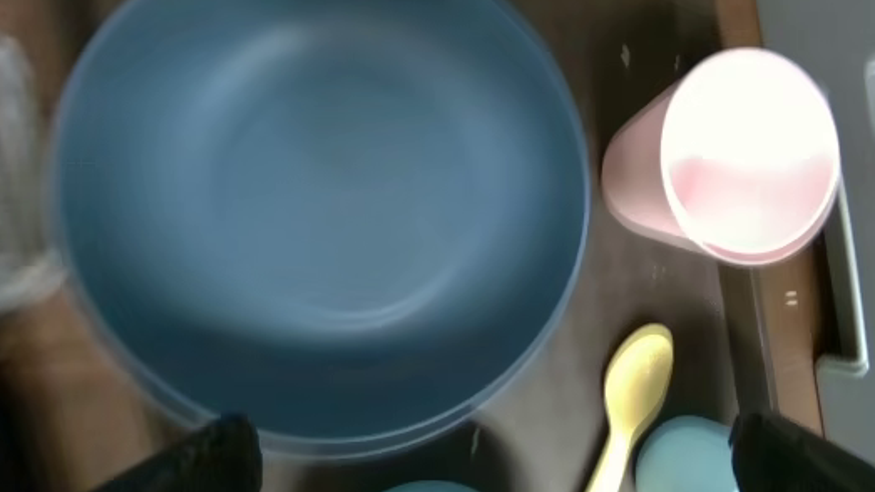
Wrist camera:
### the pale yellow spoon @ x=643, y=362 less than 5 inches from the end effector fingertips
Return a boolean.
False

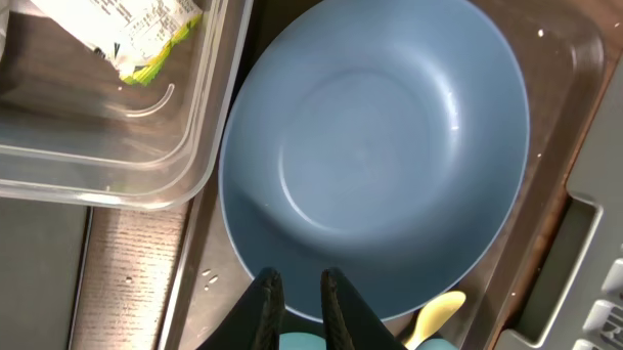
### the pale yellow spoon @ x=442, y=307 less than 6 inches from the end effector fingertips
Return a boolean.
False

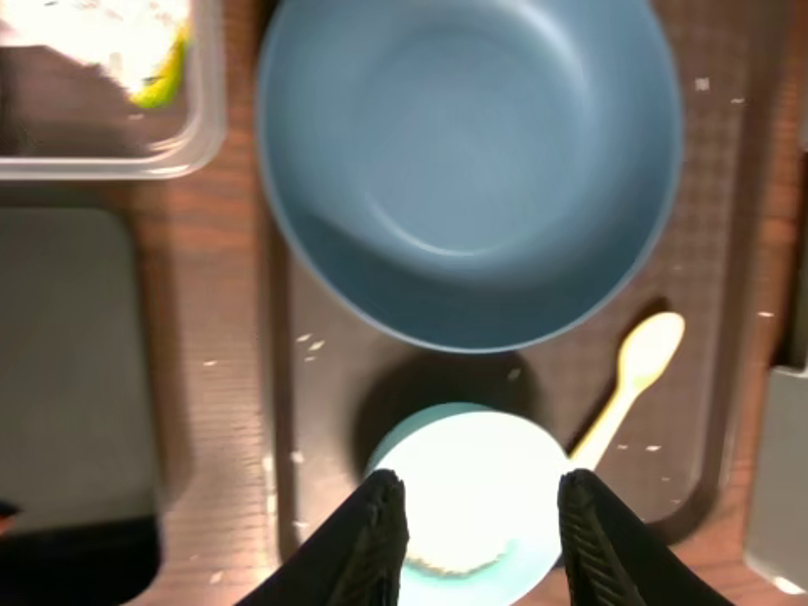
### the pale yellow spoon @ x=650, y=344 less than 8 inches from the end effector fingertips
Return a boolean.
False

